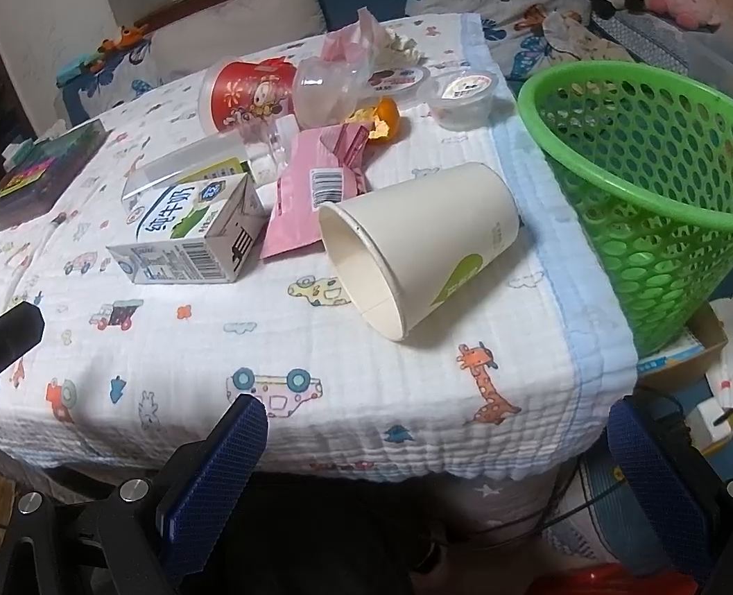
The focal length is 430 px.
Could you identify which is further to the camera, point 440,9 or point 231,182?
point 440,9

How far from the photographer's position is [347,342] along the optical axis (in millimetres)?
221

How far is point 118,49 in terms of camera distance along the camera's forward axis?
130.6 centimetres

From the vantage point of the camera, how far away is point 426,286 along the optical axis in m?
0.183

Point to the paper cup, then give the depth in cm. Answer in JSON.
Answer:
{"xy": [420, 247], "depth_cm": 18.0}

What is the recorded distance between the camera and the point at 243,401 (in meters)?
0.109

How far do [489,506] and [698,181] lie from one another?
1.455 ft

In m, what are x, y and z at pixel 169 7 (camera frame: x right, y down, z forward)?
(-0.921, -1.217, 1.398)

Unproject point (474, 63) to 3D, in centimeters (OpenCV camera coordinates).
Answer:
(11.7, -27.1, 42.9)

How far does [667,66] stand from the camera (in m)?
0.759

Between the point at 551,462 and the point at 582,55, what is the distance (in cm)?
114.5

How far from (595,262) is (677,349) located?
0.305m

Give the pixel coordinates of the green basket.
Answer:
(662, 193)

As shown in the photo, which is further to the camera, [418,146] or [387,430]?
[418,146]

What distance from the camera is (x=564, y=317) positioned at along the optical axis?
19.7 cm

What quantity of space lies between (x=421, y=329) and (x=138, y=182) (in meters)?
0.278

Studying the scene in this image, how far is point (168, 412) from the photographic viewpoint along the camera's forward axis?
222 mm

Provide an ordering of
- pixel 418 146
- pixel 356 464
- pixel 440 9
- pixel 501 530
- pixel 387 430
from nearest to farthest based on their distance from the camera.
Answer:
pixel 387 430 < pixel 356 464 < pixel 418 146 < pixel 501 530 < pixel 440 9

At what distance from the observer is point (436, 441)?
20.7cm
